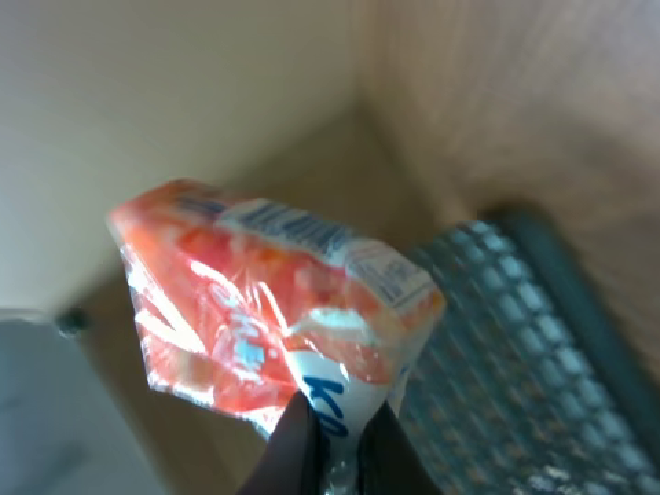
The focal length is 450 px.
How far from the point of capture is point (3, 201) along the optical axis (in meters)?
0.542

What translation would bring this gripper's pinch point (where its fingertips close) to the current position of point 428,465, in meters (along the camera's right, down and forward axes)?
(0.087, 0.163, 0.306)

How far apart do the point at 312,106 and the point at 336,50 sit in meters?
0.140

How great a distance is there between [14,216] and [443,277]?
21.43 inches

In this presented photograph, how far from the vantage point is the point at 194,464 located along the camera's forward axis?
848mm

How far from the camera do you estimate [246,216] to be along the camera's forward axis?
0.362ft

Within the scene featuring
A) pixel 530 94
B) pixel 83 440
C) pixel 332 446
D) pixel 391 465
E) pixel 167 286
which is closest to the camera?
pixel 391 465

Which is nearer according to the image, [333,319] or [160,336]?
[333,319]

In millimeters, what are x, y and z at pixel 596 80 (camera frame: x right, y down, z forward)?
(161, -101, 264)

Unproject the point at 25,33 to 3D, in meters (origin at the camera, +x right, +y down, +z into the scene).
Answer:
(-0.250, -0.175, 0.368)

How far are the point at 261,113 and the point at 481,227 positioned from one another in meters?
0.422

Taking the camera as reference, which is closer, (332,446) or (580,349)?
(332,446)

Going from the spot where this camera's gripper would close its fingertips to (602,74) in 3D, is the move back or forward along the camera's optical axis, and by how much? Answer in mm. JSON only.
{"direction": "forward", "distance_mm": 162}

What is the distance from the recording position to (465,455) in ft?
1.315

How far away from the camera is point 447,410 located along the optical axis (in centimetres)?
40.5

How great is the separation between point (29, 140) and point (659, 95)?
1.814 feet

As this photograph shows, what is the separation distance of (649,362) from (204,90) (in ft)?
1.884

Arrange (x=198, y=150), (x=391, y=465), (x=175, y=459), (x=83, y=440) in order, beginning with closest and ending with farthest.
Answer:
(x=391, y=465), (x=198, y=150), (x=175, y=459), (x=83, y=440)

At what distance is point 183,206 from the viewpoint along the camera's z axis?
11.5 cm

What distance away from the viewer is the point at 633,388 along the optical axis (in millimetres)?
412

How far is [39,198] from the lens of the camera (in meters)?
0.580

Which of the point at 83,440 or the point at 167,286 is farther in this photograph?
the point at 83,440

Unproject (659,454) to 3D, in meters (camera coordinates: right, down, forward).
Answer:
(0.309, 0.194, 0.407)

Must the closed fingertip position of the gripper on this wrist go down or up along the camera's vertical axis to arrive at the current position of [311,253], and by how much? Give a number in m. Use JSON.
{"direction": "up", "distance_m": 0.033}

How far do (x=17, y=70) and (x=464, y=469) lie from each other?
53.2cm

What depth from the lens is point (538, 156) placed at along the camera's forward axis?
0.375 meters

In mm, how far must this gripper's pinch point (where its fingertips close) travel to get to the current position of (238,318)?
30
